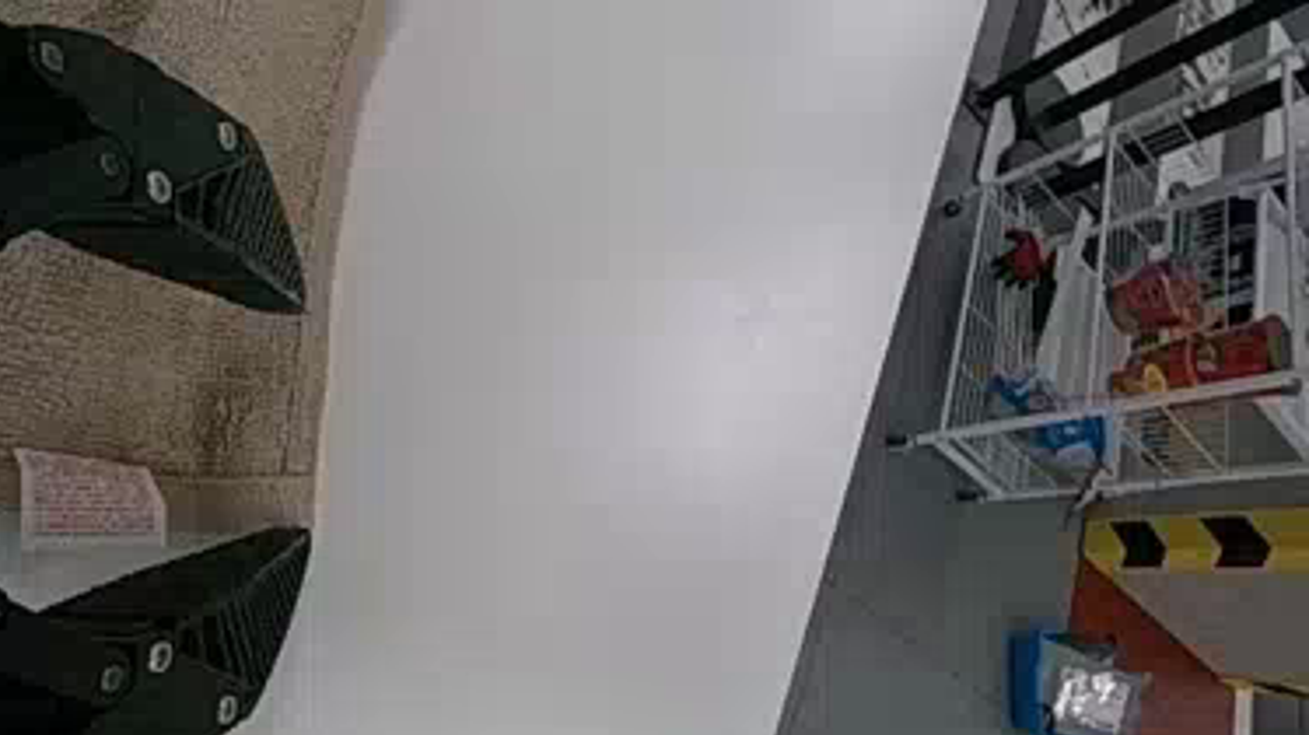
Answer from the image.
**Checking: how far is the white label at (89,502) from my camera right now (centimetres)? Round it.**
17

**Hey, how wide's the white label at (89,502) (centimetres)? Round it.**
2

